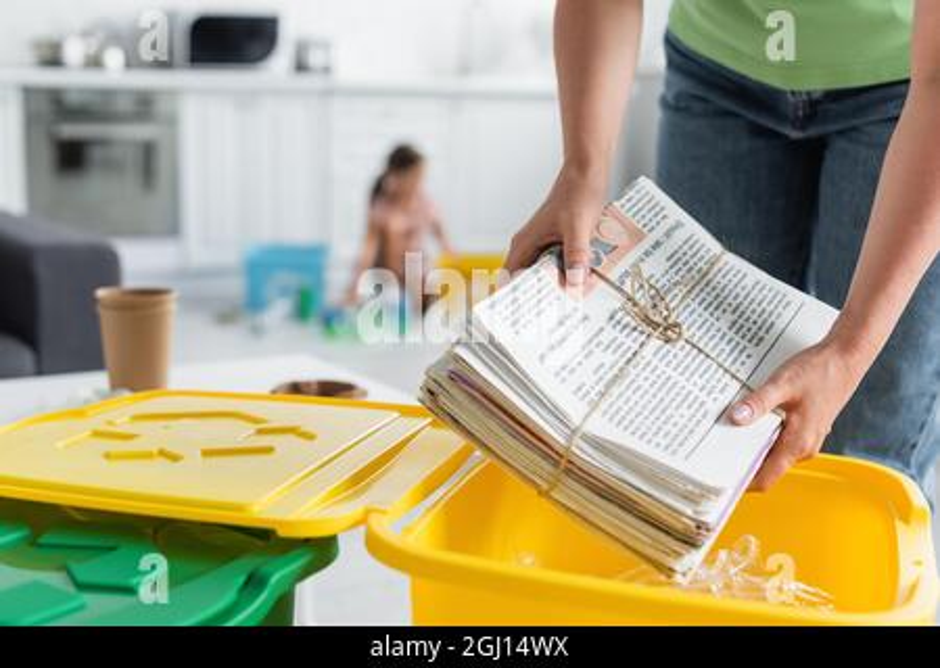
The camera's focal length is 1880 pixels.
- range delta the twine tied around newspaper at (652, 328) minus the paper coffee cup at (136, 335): -0.6 meters
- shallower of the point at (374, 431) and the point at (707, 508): The point at (707, 508)
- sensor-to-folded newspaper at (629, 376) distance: 1.4 meters
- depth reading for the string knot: 1.4 meters
